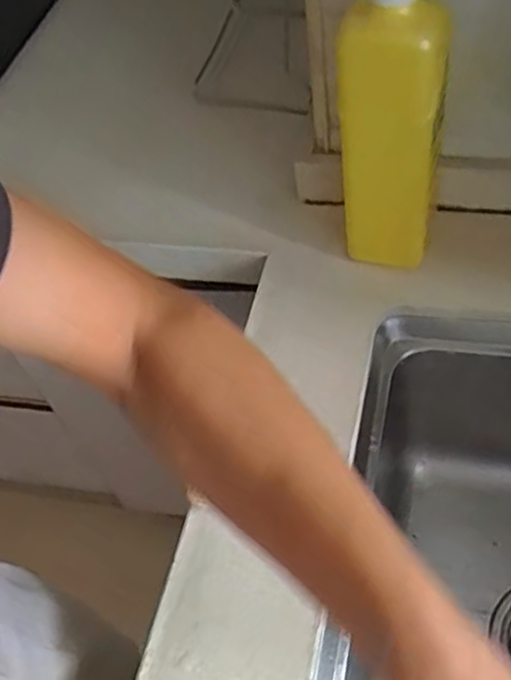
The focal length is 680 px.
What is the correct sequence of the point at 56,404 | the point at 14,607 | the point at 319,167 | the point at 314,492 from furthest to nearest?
the point at 56,404, the point at 319,167, the point at 14,607, the point at 314,492

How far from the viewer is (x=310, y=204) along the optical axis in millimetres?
696

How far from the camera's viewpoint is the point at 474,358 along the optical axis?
606 millimetres

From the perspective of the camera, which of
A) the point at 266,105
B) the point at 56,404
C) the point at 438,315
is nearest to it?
the point at 438,315

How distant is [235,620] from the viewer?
0.446m

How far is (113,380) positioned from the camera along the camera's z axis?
30.6 centimetres

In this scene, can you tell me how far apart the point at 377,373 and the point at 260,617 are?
10.63 inches

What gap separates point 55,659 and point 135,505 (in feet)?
2.467

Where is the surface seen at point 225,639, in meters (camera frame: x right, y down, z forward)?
(-0.020, 0.201, 0.438)

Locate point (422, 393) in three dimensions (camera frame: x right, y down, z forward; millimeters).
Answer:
(160, 51, 641)

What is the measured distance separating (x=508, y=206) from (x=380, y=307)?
0.164 meters

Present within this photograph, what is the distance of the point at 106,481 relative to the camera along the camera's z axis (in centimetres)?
119.9

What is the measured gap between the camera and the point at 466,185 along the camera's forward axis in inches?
25.23

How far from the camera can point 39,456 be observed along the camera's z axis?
119.6cm

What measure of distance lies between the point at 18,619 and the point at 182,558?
117 mm

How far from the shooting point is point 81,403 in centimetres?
96.6

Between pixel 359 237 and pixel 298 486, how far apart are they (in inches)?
15.82

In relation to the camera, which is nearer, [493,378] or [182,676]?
[182,676]

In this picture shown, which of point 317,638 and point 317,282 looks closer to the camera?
point 317,638

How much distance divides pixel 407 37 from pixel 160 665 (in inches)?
17.60

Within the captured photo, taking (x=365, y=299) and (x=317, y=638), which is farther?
(x=365, y=299)

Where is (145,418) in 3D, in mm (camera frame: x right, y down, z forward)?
(-50, 36, 314)

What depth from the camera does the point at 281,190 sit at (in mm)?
706
